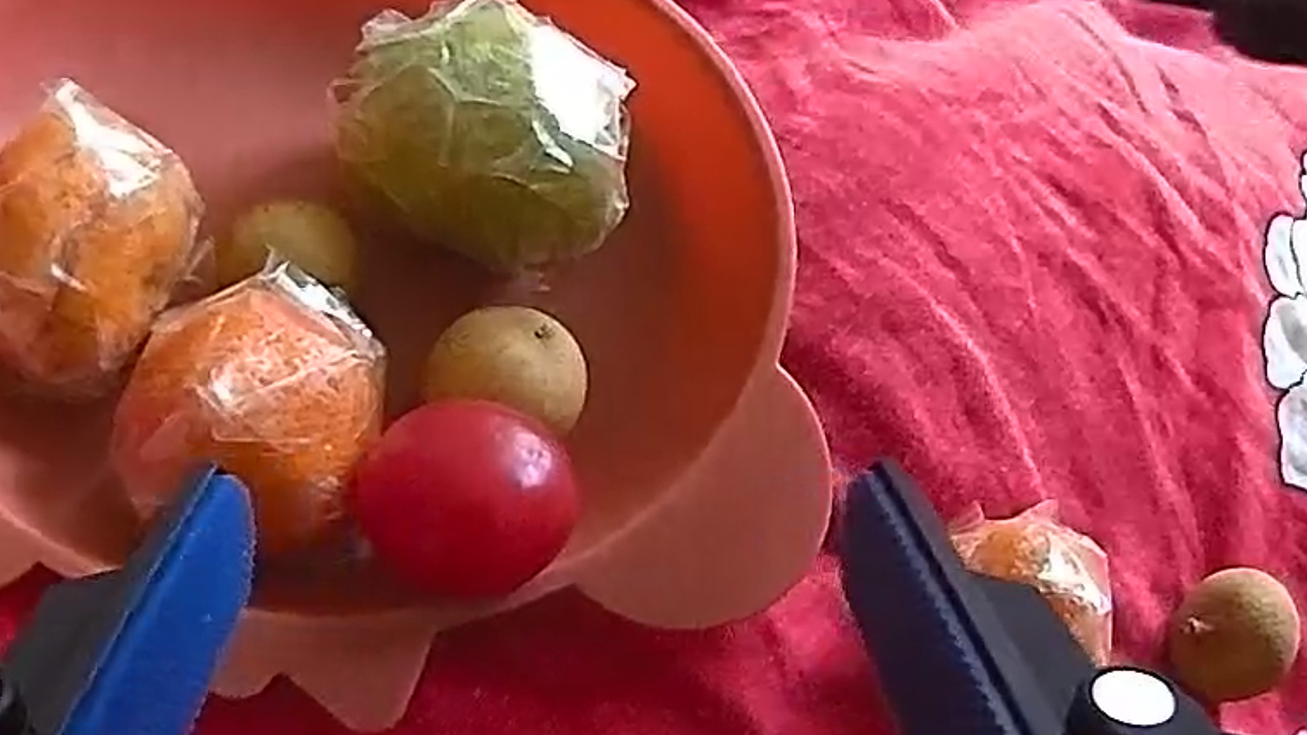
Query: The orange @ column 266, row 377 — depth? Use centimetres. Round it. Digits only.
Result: 14
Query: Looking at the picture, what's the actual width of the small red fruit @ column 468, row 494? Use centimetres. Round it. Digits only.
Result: 3
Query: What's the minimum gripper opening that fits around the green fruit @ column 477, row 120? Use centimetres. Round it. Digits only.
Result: 5
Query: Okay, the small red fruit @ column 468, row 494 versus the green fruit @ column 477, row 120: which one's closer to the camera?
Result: small red fruit
